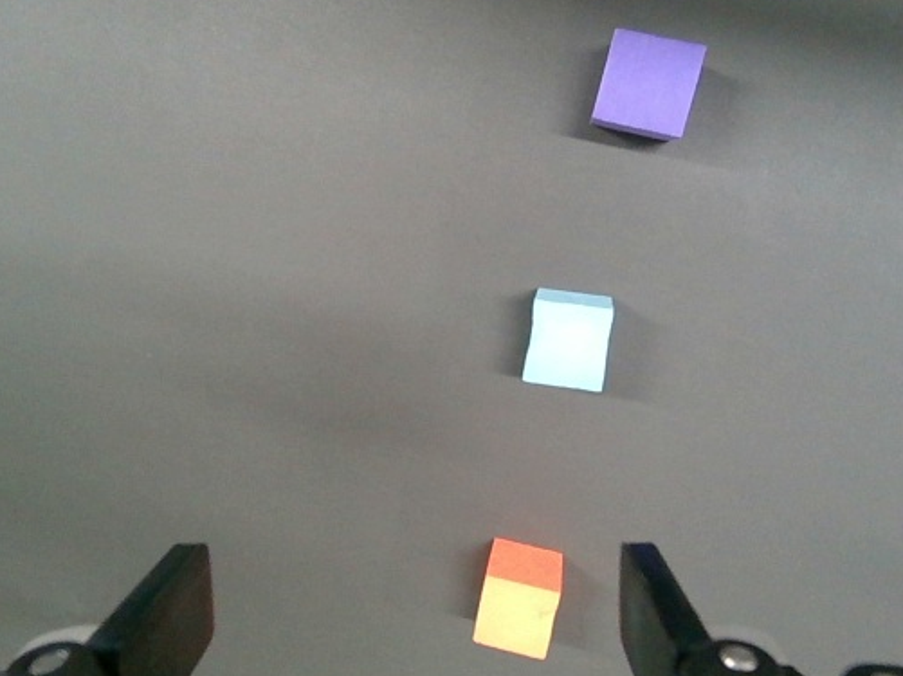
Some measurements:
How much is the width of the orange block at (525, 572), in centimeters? The orange block at (525, 572): about 5.8 centimeters.
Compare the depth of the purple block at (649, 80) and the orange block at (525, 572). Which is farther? The orange block.
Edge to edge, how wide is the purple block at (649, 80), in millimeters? That'd be about 60 millimeters.
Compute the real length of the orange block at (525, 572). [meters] That's around 0.083 meters.
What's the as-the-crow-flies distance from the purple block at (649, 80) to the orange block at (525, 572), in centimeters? Around 38.4 centimeters.
